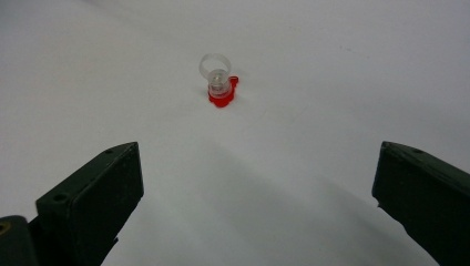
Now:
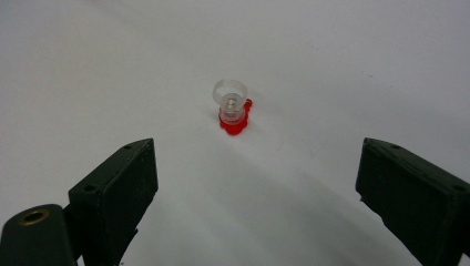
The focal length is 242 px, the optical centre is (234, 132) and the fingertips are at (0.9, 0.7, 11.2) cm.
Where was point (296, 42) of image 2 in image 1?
[279, 26]
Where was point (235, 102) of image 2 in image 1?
[221, 76]
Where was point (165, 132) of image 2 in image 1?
[159, 109]
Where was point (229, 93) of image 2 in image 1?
[216, 69]
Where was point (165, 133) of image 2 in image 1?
[159, 110]
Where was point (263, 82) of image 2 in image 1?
[248, 61]
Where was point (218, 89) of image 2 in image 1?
[204, 62]
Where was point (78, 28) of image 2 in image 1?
[83, 30]
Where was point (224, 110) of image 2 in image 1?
[211, 84]
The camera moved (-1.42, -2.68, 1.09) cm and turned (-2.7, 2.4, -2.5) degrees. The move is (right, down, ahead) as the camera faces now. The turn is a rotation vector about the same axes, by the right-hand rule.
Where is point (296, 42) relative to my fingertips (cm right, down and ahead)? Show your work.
Match in image 1: (279, 26)
Lens distortion: small
Corrected for the turn = (279, 26) rotated by (2.7, -2.4, 2.5) degrees = (274, 15)
Shift in y = 15 − 42 = -27 px
Pixels from centre = 15 − 132 = -117 px
Depth = (focal length × move down − pixels from centre × move ahead) / shift = (242 × (-2.68) − (-117) × 1.09) / (-27) = (-648.56 − (-127.53)) / (-27) = -521.03 / (-27) = 19.3 cm
Right of the camera = (x − centre x) × depth / focal length = (296 − 234) × 19.3 / 242 = 4.9 cm
Down from the camera = (y − centre y) × depth / focal length = (42 − 132) × 19.3 / 242 = -7.2 cm
From the fingertips = (right, down, depth) − fingertips = (4.9, -7.2, 19.3) − (0.9, 0.7, 11.2) = (4.0, -7.9, 8.1) cm
Would the fingertips close on that exact spot? no
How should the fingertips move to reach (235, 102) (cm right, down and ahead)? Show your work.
Match in image 1: (221, 76)
Lens distortion: small
Corrected for the turn = (221, 76) rotated by (2.7, -2.4, 2.5) degrees = (213, 63)
Shift in y = 63 − 102 = -39 px
Pixels from centre = 63 − 132 = -69 px
Depth = (focal length × move down − pixels from centre × move ahead) / shift = (242 × (-2.68) − (-69) × 1.09) / (-39) = (-648.56 − (-75.21)) / (-39) = -573.35 / (-39) = 14.7 cm
Right of the camera = (x − centre x) × depth / focal length = (235 − 234) × 14.7 / 242 = 0.1 cm
Down from the camera = (y − centre y) × depth / focal length = (102 − 132) × 14.7 / 242 = -1.8 cm
From the fingertips = (right, down, depth) − fingertips = (0.1, -1.8, 14.7) − (0.9, 0.7, 11.2) = (-0.8, -2.5, 3.5) cm
Would the fingertips close on that exact spot? no
